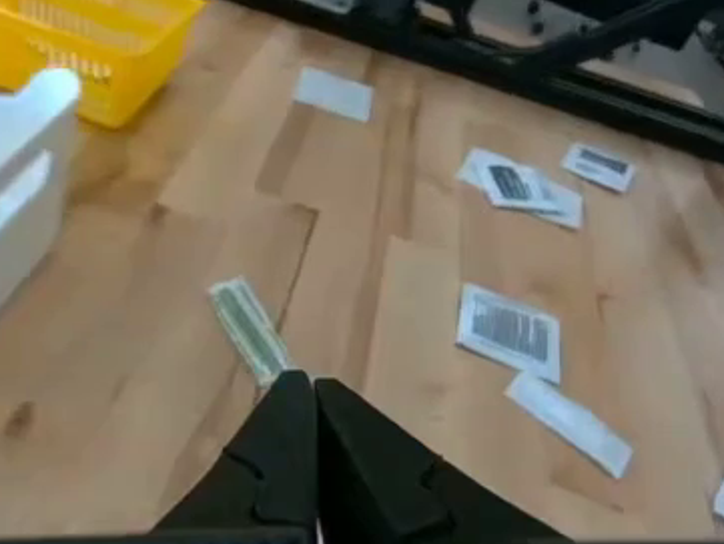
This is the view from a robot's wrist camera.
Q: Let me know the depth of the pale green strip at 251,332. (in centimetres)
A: 29.9
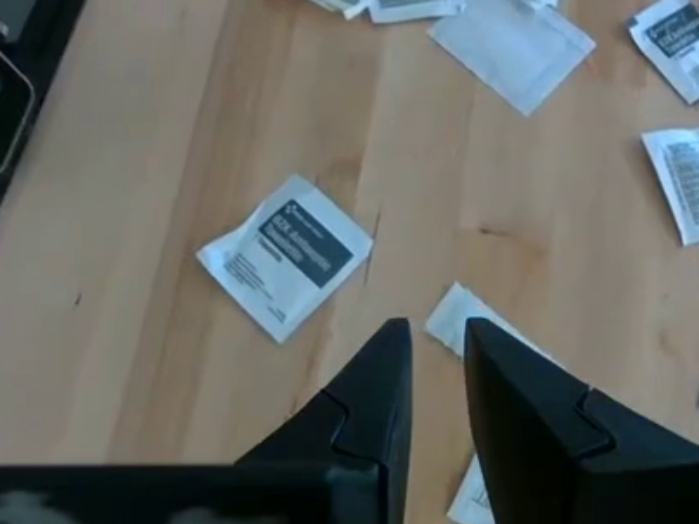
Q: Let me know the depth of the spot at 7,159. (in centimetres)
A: 23.0
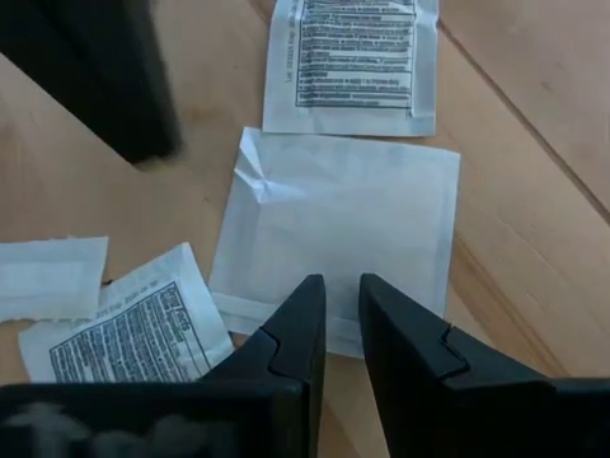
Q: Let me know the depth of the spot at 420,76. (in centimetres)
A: 12.2
